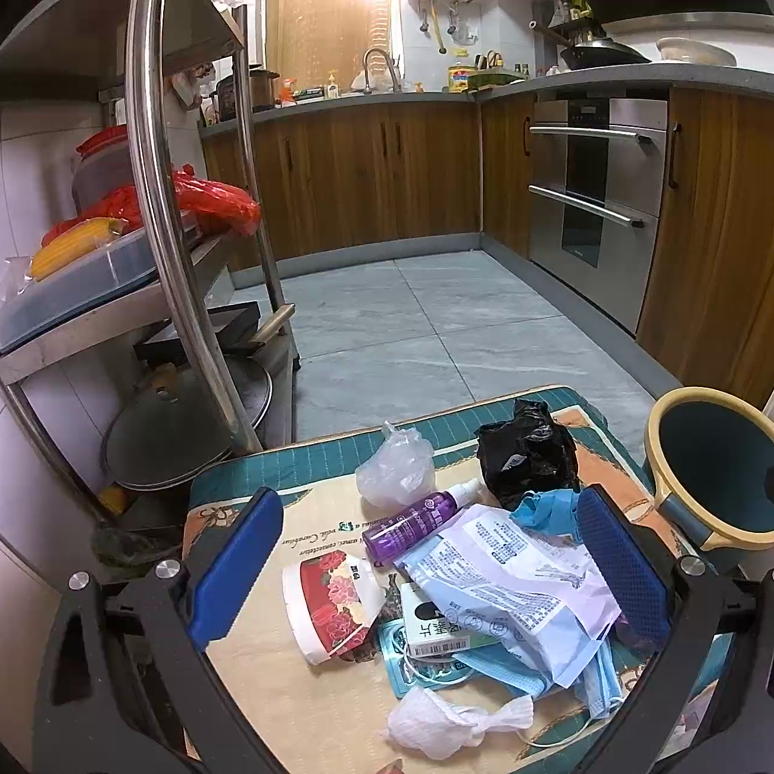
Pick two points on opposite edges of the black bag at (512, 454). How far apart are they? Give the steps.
Actual span ≈ 8.9 cm
Edge pixels: (481, 465), (571, 436)
Span in pixels = √((571 − 481)² + (465 − 436)²) = 95 px
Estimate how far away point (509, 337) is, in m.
1.031
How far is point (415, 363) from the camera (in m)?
0.951
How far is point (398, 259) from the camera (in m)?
1.619
